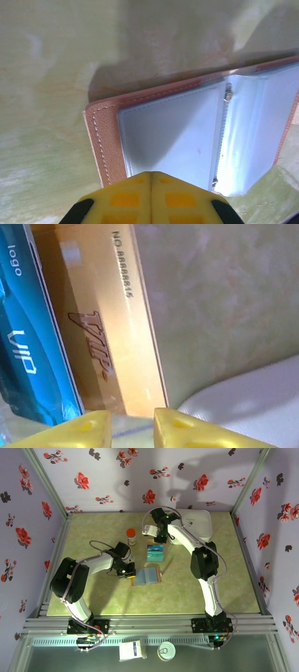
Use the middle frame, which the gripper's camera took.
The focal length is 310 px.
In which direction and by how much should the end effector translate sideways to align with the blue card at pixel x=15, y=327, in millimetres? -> 48 mm to the left, roughly.
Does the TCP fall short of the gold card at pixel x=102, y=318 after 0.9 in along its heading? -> yep
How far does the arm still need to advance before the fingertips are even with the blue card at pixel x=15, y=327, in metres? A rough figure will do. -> The blue card at pixel x=15, y=327 is 0.04 m ahead.
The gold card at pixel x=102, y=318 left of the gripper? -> yep
